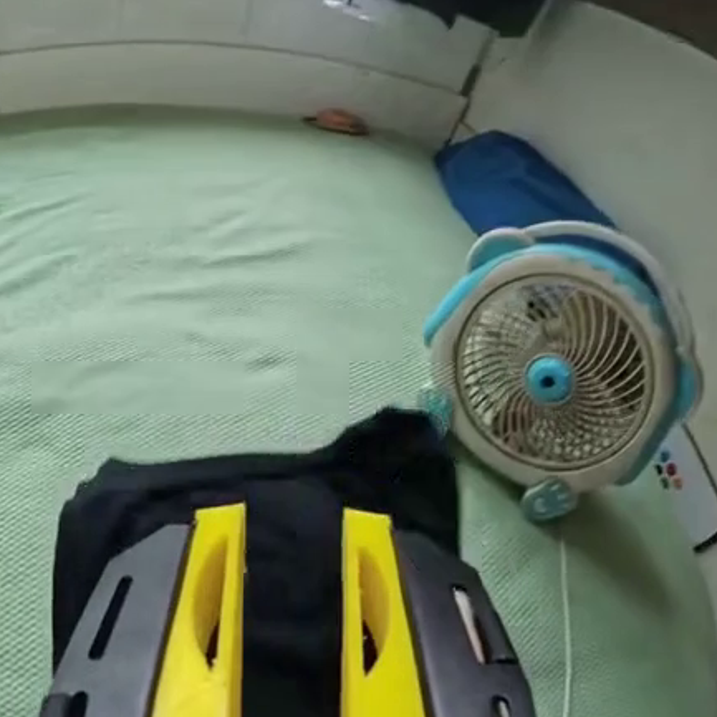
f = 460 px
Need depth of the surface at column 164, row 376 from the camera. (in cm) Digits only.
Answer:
46.3
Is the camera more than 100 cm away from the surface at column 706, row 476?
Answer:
no
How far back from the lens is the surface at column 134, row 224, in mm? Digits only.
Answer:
673
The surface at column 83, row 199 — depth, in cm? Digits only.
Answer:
70.4
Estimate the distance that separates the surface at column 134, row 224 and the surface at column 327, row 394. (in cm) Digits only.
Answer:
42.8
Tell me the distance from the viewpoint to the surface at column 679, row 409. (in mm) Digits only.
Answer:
384
